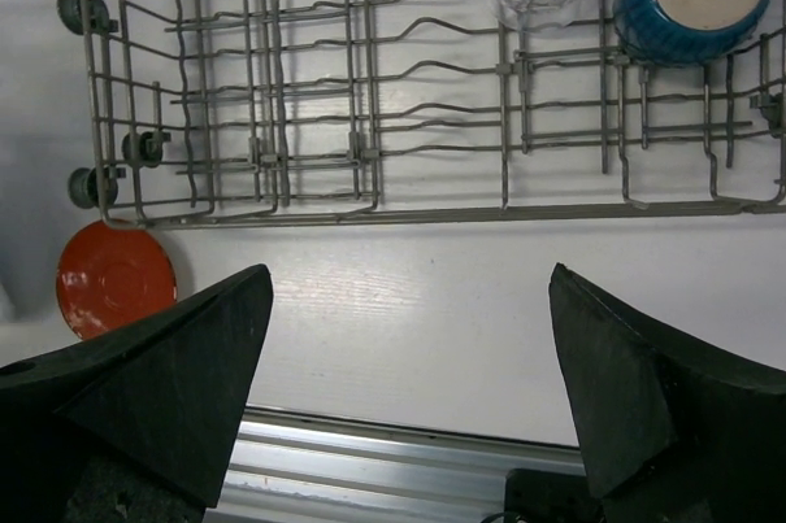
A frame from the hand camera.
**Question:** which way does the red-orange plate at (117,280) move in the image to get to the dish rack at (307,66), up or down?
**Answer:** up

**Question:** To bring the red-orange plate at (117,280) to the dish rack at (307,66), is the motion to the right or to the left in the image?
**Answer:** right

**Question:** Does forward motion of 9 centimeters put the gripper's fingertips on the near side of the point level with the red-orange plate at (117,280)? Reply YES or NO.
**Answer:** YES.

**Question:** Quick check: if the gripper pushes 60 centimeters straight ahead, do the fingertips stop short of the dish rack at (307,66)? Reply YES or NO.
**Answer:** NO.

